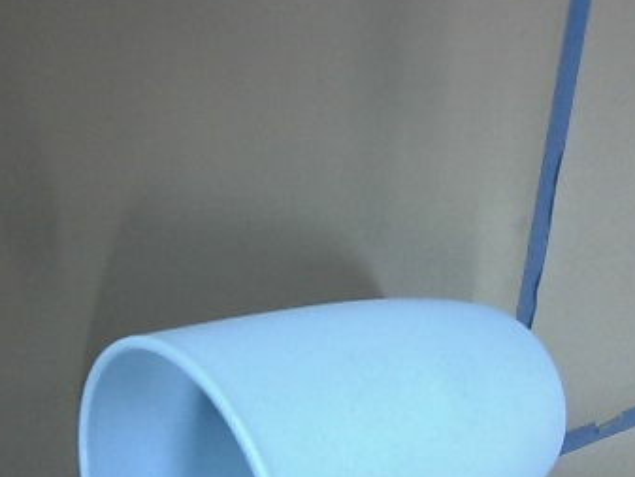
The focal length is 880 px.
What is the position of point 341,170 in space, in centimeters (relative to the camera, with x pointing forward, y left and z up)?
(23.5, -0.6, 1.8)

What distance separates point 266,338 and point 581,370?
189mm

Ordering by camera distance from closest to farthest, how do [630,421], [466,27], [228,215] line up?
[228,215]
[466,27]
[630,421]

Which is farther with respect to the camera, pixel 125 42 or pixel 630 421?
pixel 630 421

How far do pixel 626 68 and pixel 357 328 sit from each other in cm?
15.7

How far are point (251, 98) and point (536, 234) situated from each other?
0.121 metres

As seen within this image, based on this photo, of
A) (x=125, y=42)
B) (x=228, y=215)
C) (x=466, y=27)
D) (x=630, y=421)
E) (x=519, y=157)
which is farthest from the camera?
(x=630, y=421)

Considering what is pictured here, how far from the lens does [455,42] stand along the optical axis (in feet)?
0.811

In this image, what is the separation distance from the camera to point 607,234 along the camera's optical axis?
31.5 cm

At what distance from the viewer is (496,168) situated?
0.889ft

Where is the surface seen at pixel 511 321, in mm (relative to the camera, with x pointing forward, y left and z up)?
(233, -51, -22)

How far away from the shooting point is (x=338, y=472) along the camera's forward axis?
0.160 m

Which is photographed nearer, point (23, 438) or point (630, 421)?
point (23, 438)

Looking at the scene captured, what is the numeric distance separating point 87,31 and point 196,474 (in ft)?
0.343

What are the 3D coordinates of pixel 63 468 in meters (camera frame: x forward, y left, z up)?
(0.207, 0.061, -0.055)

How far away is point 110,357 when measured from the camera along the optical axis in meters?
0.182

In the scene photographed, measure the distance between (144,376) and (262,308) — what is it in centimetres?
4.6

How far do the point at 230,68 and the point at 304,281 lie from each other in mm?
61

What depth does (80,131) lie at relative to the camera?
18.9 centimetres

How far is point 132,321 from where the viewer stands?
209 millimetres

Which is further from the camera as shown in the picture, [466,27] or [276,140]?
[466,27]

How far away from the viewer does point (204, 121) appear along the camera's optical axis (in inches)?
8.15

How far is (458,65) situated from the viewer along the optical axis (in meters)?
0.250
